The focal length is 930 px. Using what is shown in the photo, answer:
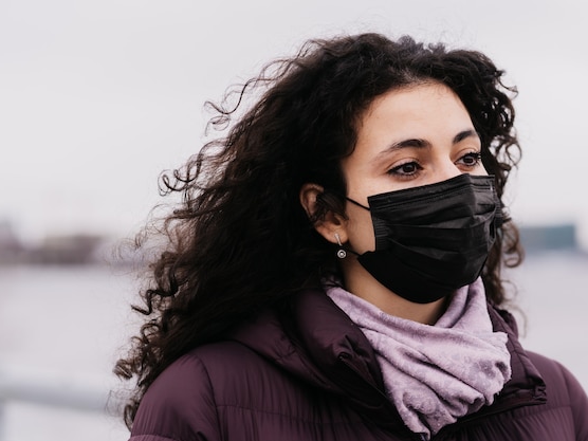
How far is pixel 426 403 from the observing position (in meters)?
2.07

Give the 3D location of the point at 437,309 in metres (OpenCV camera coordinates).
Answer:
(0.35, 0.22, 2.30)

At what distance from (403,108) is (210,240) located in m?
0.57

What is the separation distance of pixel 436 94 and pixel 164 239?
2.67 feet

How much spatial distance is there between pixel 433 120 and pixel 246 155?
0.46m

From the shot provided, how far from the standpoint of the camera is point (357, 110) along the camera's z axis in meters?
2.19

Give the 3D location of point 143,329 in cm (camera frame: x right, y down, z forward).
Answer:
(-39, 28, 243)

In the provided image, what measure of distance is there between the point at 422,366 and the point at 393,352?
0.23ft

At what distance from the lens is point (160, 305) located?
2.40 metres

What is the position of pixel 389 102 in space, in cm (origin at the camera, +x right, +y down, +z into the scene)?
(22, -28, 217)

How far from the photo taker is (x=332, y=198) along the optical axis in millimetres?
2228

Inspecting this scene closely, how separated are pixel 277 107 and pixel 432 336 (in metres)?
0.66

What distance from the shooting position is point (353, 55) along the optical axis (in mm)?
2252

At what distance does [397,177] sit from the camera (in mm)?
2169

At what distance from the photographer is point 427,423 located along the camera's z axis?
2091 millimetres

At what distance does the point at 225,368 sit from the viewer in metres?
2.10

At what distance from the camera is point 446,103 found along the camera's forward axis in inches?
86.9

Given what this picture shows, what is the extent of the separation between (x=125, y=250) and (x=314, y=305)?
739mm
